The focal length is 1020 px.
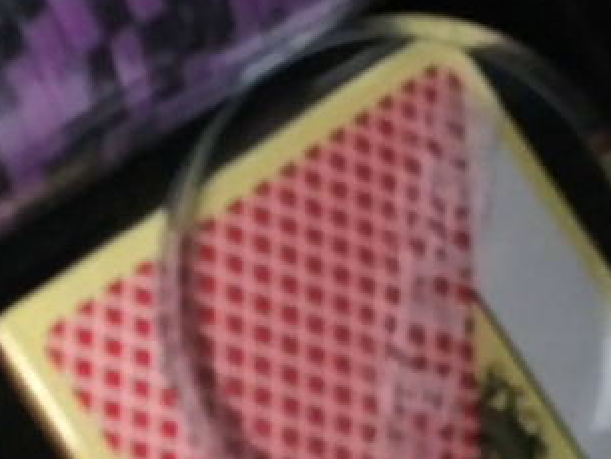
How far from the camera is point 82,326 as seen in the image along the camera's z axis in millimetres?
104

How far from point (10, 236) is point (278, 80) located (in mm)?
33

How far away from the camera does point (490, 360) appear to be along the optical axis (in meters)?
0.115

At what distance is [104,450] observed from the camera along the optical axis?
103 mm

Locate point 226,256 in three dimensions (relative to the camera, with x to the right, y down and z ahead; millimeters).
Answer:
(-8, 3, 107)

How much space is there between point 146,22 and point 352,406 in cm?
4.6

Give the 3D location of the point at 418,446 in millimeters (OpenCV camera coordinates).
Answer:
(12, 24, 111)

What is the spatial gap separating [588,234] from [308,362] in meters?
0.038

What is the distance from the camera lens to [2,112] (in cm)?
8.9

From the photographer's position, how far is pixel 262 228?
109 mm

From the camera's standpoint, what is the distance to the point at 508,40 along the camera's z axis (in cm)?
11.8

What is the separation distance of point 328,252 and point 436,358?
1.7 cm

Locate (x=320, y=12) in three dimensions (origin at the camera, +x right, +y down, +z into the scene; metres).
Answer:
(0.002, -0.024, 0.110)

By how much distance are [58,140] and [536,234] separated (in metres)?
0.057

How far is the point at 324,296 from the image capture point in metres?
0.110

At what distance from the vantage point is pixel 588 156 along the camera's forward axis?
0.122 m

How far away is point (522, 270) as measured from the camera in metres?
0.118

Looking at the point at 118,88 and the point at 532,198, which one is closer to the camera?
the point at 118,88

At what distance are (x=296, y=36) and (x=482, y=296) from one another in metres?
0.036

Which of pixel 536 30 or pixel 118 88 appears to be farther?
pixel 536 30
